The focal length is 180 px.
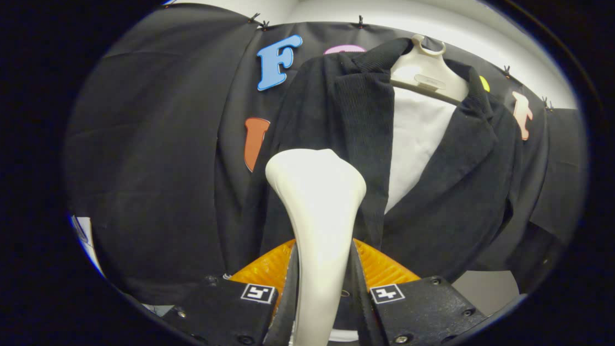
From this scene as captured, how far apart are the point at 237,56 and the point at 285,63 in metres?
0.265

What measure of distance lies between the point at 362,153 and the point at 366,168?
18 mm

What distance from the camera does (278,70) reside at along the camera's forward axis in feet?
2.209

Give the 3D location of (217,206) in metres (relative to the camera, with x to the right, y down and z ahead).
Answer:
(-0.474, 0.197, 0.822)

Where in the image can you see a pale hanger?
(427, 76)

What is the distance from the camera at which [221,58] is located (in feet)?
1.857

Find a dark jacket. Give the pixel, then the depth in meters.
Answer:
(466,190), 0.148 meters

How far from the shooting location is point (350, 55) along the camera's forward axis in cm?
20.2

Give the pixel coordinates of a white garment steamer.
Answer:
[317,211]

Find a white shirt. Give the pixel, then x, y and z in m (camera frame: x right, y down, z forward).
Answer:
(416, 140), at (0.125, -0.044, 0.174)

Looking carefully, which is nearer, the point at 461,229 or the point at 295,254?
the point at 295,254

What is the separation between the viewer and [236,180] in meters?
0.791

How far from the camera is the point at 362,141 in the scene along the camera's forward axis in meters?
0.178

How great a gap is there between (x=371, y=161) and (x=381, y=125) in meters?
0.049

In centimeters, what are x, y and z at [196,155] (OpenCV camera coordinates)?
(-49.7, -8.5, 67.4)

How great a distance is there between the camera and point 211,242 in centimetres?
82.5

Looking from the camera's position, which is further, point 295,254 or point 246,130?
point 246,130

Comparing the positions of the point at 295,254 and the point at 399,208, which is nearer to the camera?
the point at 295,254

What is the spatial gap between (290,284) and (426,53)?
352mm

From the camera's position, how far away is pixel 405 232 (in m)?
0.173

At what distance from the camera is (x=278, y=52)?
2.158 ft
